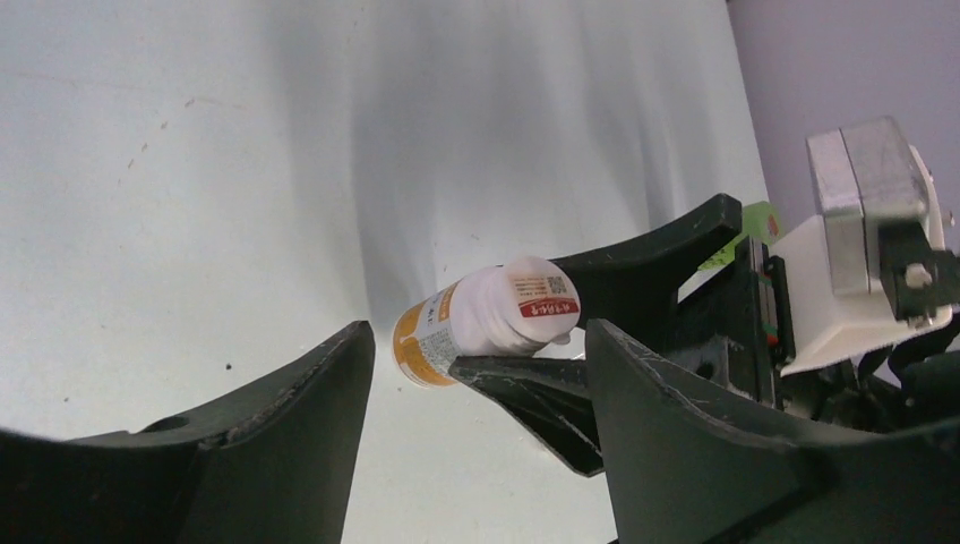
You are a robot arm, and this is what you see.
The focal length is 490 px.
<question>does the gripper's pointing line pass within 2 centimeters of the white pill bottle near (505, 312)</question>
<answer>no</answer>
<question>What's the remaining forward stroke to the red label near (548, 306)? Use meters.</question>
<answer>0.039 meters</answer>
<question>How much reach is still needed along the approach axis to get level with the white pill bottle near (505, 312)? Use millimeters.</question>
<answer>35 millimeters</answer>
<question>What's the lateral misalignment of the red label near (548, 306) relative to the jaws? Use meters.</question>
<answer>right: 0.029 meters</answer>
